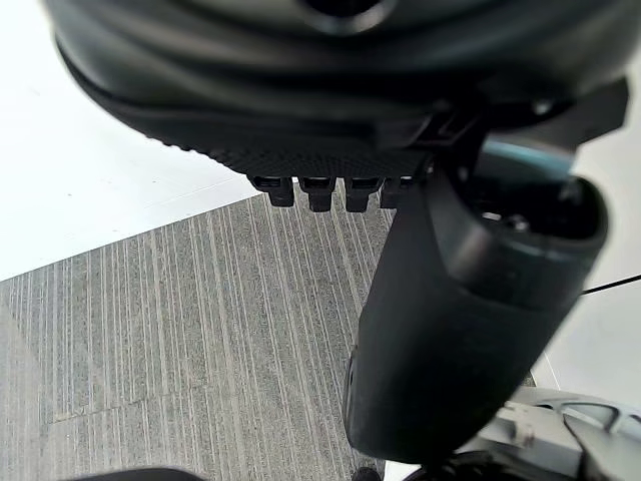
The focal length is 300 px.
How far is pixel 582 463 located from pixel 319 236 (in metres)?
0.622

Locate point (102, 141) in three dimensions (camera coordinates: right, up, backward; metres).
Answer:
(-0.379, 0.185, -0.476)

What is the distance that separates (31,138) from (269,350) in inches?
20.81

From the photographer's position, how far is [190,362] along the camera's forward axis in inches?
24.89

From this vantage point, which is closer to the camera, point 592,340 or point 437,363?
point 437,363

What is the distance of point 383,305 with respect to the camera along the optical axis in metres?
0.068

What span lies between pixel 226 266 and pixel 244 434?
0.349 meters

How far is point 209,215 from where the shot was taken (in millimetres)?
728

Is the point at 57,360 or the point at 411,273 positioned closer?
the point at 411,273

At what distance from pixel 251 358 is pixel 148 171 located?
1.374 ft

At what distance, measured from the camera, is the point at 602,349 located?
329mm

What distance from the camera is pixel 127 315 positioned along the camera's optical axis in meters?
0.685

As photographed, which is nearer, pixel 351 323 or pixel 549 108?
pixel 549 108

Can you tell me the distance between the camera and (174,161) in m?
0.554

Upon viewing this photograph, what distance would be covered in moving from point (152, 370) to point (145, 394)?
0.050 metres

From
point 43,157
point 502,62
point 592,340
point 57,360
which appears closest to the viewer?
point 502,62

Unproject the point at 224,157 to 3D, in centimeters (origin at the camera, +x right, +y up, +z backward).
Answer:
(-2.5, 2.2, -6.5)

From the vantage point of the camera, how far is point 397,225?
0.066 meters

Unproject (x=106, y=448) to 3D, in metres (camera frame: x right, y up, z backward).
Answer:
(-0.489, -0.408, -0.620)

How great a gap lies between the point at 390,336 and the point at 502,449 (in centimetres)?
3.4

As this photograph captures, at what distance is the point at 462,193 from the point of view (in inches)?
1.95

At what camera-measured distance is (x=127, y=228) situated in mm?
740

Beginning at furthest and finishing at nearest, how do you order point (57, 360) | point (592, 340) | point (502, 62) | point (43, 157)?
point (57, 360), point (43, 157), point (592, 340), point (502, 62)
